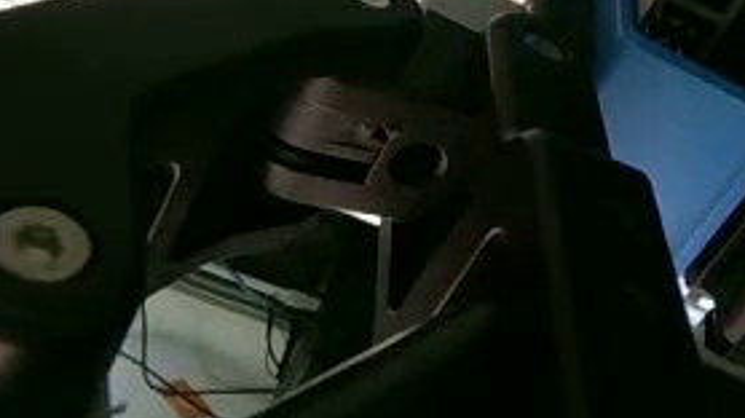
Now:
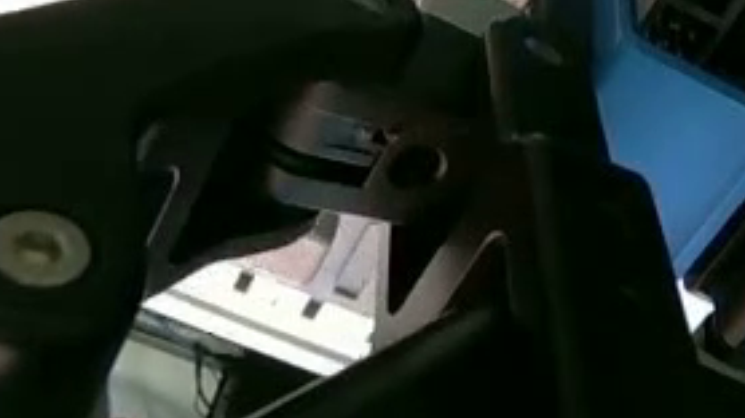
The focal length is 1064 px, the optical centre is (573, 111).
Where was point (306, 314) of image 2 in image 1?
hidden
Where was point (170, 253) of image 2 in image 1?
on the gripper
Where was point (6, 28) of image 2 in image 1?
on the gripper
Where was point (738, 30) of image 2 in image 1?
moved
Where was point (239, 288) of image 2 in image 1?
hidden
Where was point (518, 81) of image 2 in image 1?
on the gripper
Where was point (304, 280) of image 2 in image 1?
hidden
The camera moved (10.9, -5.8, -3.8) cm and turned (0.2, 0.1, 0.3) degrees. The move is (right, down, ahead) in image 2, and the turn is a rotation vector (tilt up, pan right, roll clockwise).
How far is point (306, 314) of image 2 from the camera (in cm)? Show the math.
Match in image 1: hidden, so can't triangulate
Depth: about 59.2 cm
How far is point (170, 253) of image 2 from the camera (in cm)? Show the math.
Match in image 1: it moves with the camera, so can't triangulate
Depth: about 9.4 cm
